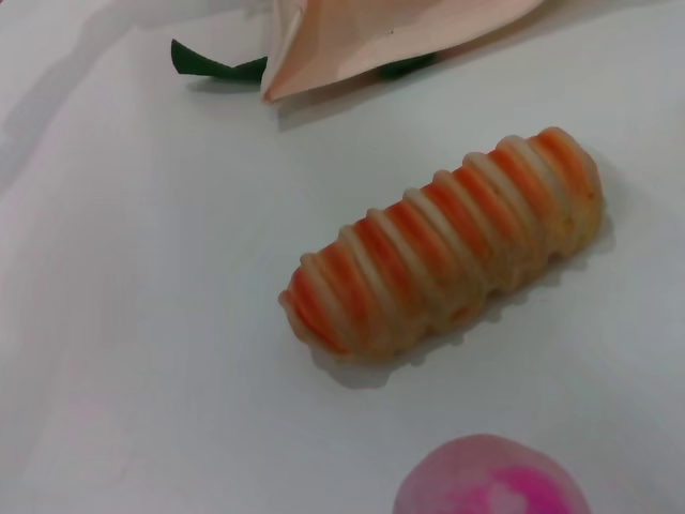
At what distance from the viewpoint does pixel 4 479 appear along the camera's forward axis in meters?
0.300

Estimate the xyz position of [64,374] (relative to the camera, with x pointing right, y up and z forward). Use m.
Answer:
(-0.144, -0.058, 0.330)

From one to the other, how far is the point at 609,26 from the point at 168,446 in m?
0.310

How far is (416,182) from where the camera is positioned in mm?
330

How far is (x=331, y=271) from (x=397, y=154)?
4.75 inches

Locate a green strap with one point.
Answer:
(193, 62)

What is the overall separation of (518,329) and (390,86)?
19.1cm

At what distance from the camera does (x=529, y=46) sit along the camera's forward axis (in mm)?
368

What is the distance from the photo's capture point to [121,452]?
288mm

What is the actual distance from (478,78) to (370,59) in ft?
0.218

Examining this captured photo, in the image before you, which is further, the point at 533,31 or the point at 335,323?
the point at 533,31

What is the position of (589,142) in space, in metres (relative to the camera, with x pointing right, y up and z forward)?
(0.113, 0.054, 0.307)

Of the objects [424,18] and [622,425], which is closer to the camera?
[622,425]

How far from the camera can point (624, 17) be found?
355 mm

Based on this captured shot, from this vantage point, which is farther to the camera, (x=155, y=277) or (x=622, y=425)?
(x=155, y=277)

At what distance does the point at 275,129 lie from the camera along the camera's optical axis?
40.3cm

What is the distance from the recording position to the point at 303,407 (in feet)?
0.884

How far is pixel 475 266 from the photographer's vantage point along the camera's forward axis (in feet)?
0.821
